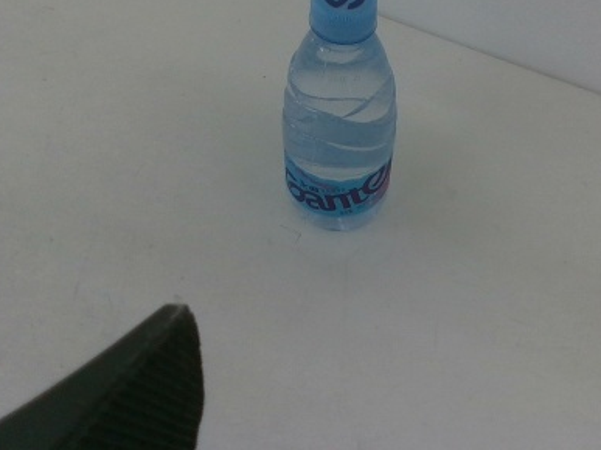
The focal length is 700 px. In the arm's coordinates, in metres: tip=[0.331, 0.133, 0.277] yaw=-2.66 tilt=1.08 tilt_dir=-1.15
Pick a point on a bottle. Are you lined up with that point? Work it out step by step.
Bottle: pixel (342, 110)
Going straight down, the gripper lands: below the picture
Error right in the picture: about -0.010 m
Error up in the picture: about 0.210 m
Picture right, in the arm's axes = (cos(yaw), sin(yaw)) = (cos(-2.66), sin(-2.66)) = (-0.886, -0.463)
Picture up, in the arm's axes = (-sin(yaw), cos(yaw)) = (0.463, -0.886)
Move = error right * picture right + error up * picture up = -0.010 * (-0.886, -0.463) + 0.210 * (0.463, -0.886) = (0.106, -0.181) m
New position = tip + move = (0.331, 0.133) + (0.106, -0.181) = (0.437, -0.048) m
Length of the move = sqrt(0.106^2 + (-0.181)^2) = 0.210 m
Lined up (within 0.02 m)? 0.210 >= 0.02, so no
